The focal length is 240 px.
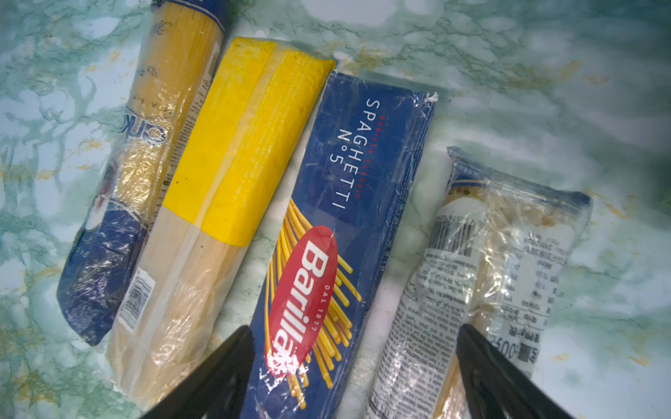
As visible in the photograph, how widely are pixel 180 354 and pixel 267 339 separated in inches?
2.68

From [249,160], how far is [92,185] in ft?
0.634

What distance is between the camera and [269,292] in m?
0.143

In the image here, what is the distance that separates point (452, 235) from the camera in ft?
0.442

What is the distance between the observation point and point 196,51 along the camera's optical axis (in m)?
0.195

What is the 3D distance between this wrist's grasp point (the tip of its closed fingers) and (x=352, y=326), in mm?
47

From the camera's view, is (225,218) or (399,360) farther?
(225,218)

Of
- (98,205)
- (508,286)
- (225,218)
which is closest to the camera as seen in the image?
(508,286)

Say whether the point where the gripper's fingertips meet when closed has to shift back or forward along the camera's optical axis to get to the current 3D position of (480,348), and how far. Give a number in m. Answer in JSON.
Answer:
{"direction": "back", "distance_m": 0.019}

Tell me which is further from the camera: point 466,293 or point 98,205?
point 98,205

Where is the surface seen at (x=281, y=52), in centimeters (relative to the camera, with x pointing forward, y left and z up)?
(17.8, 4.9, 10.9)

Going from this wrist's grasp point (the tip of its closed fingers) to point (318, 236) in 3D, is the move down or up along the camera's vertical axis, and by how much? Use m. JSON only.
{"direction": "up", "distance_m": 0.033}

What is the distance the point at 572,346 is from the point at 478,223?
3.80 inches

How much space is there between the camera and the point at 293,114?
0.172 meters

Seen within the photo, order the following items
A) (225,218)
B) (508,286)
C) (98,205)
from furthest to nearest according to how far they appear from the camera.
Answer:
(98,205)
(225,218)
(508,286)

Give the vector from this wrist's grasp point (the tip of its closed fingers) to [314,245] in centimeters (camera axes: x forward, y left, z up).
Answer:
(4.5, 1.9, 2.8)

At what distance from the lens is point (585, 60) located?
0.161m

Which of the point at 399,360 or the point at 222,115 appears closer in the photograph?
the point at 399,360

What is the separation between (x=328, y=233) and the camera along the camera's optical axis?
141mm

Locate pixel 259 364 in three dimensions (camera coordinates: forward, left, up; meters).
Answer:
(0.136, 0.050, -0.086)

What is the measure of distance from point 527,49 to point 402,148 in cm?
12.2

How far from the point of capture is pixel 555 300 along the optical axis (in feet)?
0.485

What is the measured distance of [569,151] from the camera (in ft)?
0.511

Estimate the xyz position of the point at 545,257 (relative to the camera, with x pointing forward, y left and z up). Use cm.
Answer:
(12.7, -10.8, -2.6)

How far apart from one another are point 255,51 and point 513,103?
0.195 metres

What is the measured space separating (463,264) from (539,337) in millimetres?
52

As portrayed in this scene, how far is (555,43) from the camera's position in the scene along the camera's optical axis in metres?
0.166
